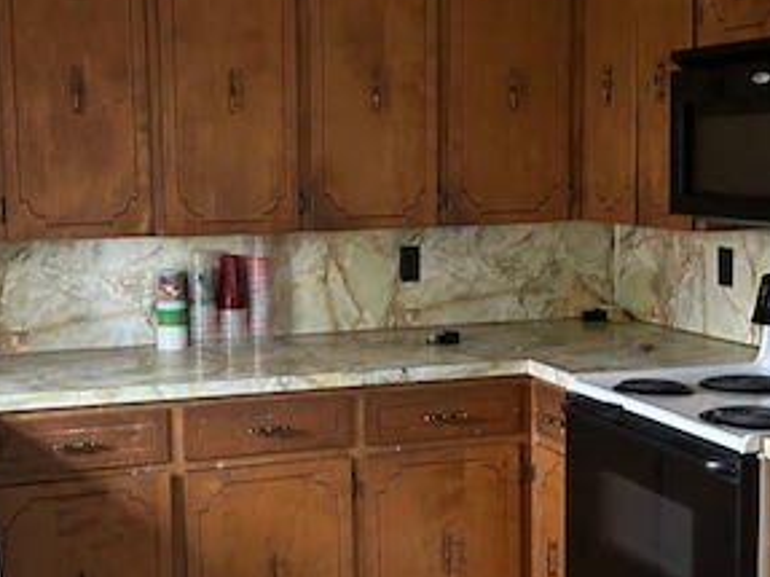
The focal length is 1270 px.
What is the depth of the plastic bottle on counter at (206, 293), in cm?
386.1
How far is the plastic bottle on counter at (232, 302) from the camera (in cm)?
388.3
